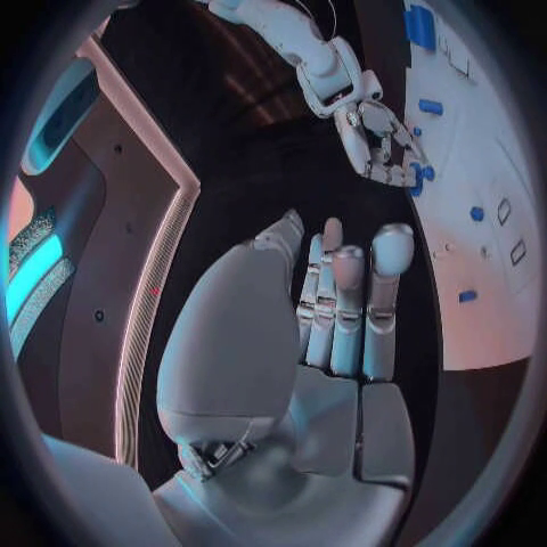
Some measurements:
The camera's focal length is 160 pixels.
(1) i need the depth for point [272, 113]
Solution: Approximately 109.3 cm.
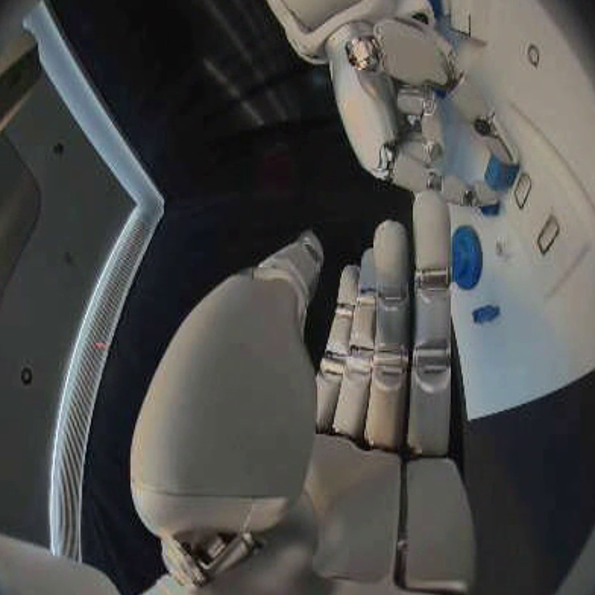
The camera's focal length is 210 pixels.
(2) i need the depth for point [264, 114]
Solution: Approximately 121.3 cm.
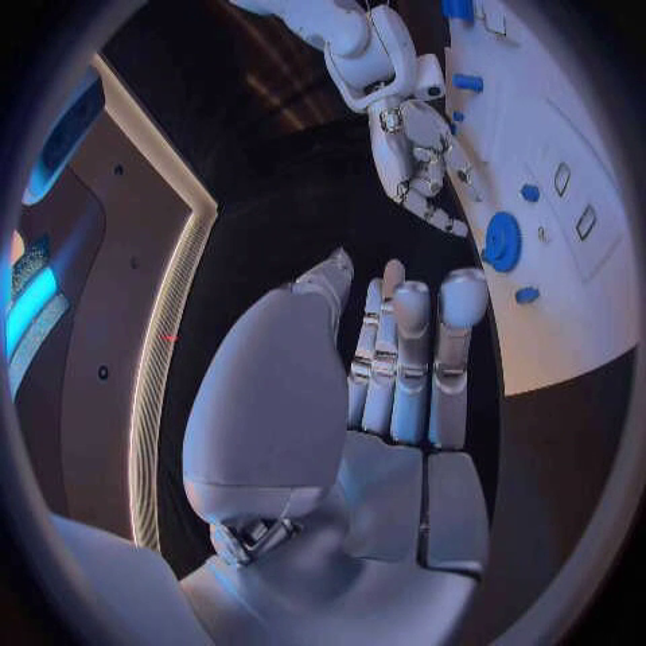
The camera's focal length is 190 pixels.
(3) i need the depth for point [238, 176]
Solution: Approximately 138.5 cm.
